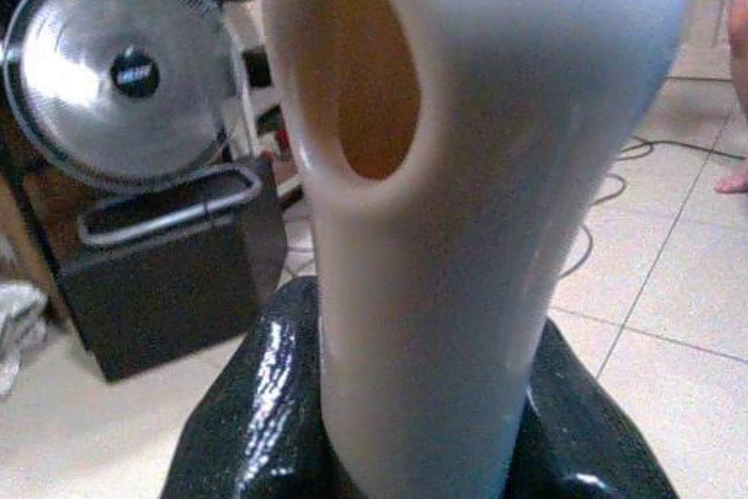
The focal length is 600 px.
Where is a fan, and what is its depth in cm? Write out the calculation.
Location: (124, 70)
Opposite edges: (22, 128), (238, 54)
Apparent size = sqrt((238 - 22)^2 + (128 - 54)^2) = 228 px
Real size ≈ 41.0 cm
Distance from the camera = focal length * real size / apparent size = 600 * 41.0 / 228 = 107.9 cm
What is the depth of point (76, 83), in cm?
101.5
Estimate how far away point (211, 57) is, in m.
1.13
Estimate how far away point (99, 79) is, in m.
1.03
